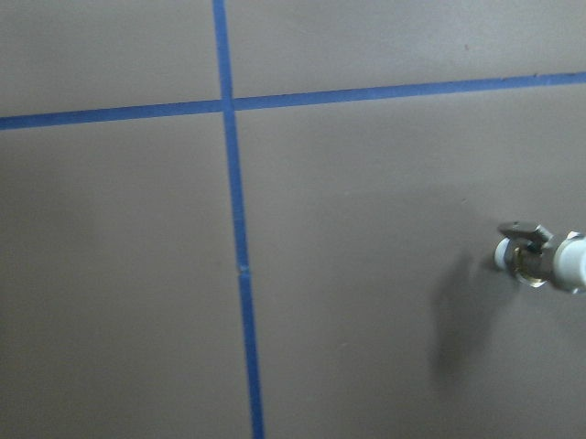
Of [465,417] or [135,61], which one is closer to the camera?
[135,61]

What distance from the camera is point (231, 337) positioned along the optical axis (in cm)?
34.4

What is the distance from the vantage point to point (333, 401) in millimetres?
351

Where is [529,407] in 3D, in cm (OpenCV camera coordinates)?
(20.4, 16.0, 36.5)

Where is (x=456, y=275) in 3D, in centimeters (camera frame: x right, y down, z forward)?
(13.8, 4.6, 36.0)

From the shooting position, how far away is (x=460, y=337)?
36.0cm

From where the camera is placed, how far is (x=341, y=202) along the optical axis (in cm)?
35.2

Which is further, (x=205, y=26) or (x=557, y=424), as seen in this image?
(x=557, y=424)

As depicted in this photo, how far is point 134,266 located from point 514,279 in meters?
0.32

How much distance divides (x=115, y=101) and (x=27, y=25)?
90mm

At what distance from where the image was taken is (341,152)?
13.88 inches

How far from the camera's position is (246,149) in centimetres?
34.6

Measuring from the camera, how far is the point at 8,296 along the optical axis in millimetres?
329

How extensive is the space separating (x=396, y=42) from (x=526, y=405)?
32.9 cm

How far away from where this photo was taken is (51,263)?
1.089 ft

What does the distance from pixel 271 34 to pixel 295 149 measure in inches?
3.78

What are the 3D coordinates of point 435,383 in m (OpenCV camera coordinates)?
(0.119, 0.136, 0.358)

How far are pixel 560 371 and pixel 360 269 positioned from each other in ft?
0.65

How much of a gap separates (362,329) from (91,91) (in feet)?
0.95

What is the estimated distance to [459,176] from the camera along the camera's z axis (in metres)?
0.36
